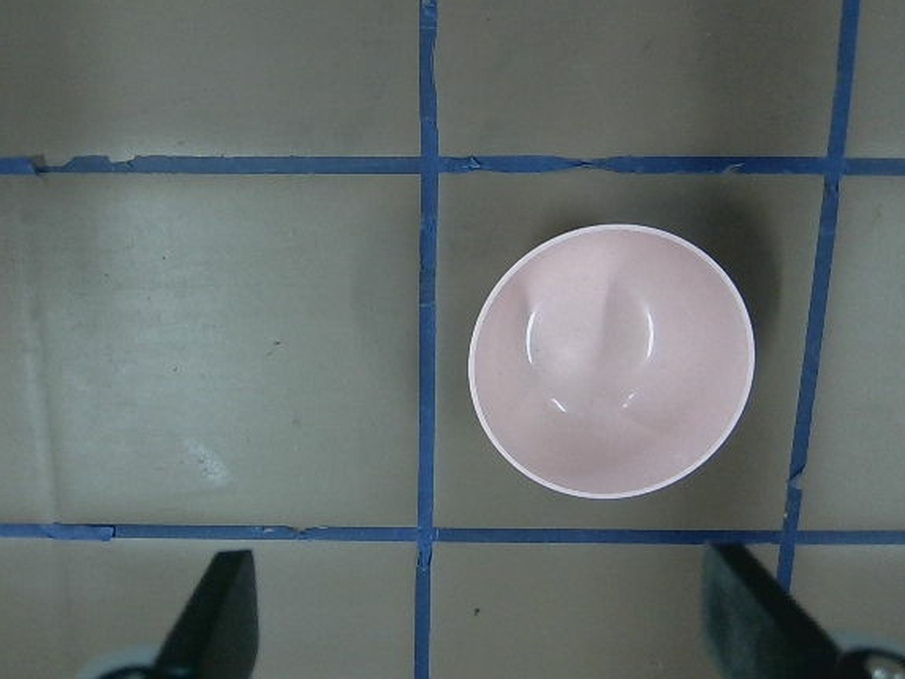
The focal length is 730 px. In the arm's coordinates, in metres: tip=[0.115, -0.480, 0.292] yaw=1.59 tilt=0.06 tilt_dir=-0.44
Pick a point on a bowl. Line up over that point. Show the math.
Bowl: at (611, 350)
Where the gripper would land: (452, 323)
Offset right in the picture ≈ 0.098 m
Offset up in the picture ≈ -0.018 m
Picture right, in the arm's axes = (cos(yaw), sin(yaw)) = (cos(1.59), sin(1.59)) = (-0.019, 1.000)
Picture up, in the arm's axes = (-sin(yaw), cos(yaw)) = (-1.000, -0.019)
Move = offset right × picture right + offset up × picture up = 0.098 × (-0.019, 1.000) + (-0.018) × (-1.000, -0.019) = (0.016, 0.098) m
Goal = tip + move = (0.115, -0.480) + (0.016, 0.098) = (0.131, -0.382) m
Length of the move = √(0.016² + 0.098²) = 0.099 m
Lined up before moving (within 0.02 m)? 0.099 ≥ 0.02, so no
